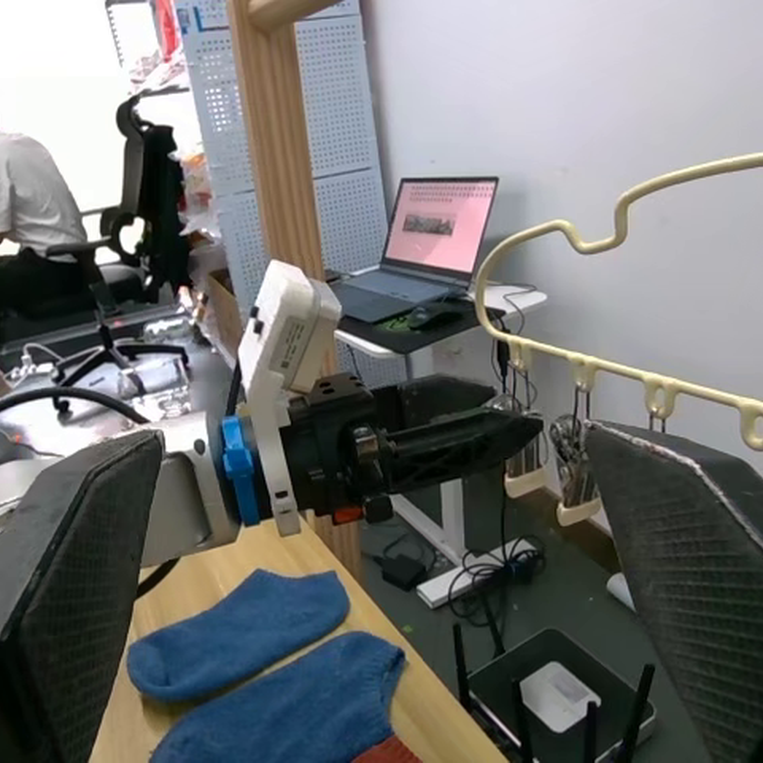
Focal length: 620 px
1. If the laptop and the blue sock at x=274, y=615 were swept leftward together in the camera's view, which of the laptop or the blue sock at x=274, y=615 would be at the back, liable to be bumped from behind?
the laptop
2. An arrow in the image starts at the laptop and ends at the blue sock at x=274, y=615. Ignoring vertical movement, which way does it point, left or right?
left
